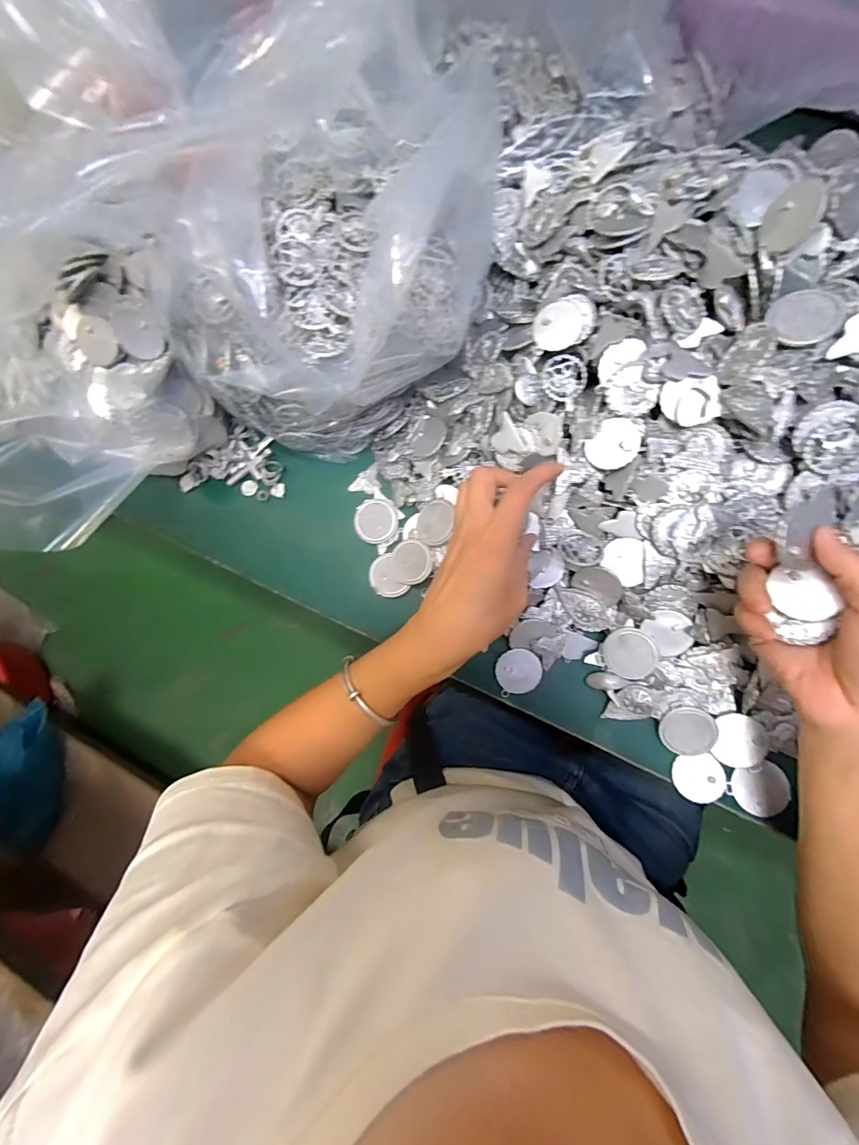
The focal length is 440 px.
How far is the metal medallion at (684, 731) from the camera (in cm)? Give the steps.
Edge pixels: (657, 731), (718, 731)
Physical size ≈ 4.7 cm
Apparent size = 718 - 657 = 61 px
Depth = focal length × physical size / apparent size = 440 × 4.7 / 61 = 33.9 cm
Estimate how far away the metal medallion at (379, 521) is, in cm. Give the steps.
Edge pixels: (377, 497), (377, 546)
Physical size ≈ 4.4 cm
Apparent size = 546 - 497 = 49 px
Depth = focal length × physical size / apparent size = 440 × 4.4 / 49 = 39.5 cm
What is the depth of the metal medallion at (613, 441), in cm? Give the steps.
Edge pixels: (583, 444), (641, 444)
Physical size ≈ 4.3 cm
Apparent size = 641 - 583 = 58 px
Depth = focal length × physical size / apparent size = 440 × 4.3 / 58 = 32.6 cm
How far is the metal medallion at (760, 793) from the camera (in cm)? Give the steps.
Edge pixels: (730, 790), (791, 790)
Physical size ≈ 4.6 cm
Apparent size = 791 - 730 = 61 px
Depth = focal length × physical size / apparent size = 440 × 4.6 / 61 = 33.2 cm
